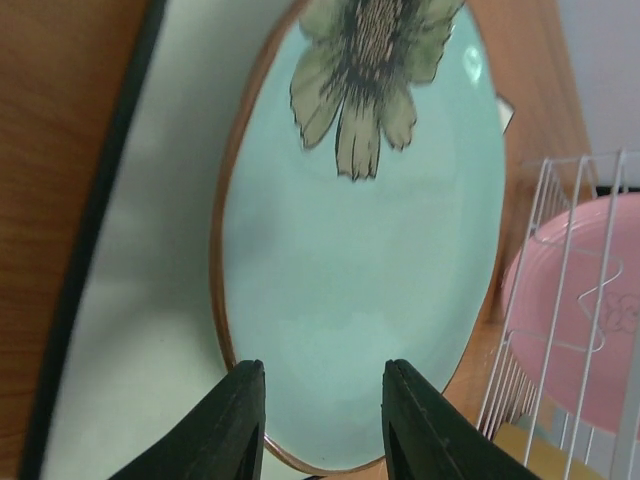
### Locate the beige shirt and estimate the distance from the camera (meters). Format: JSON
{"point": null, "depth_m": null}

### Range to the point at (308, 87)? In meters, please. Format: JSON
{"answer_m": 0.116}

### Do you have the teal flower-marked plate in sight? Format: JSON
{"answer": true}

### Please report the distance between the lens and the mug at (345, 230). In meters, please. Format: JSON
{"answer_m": null}

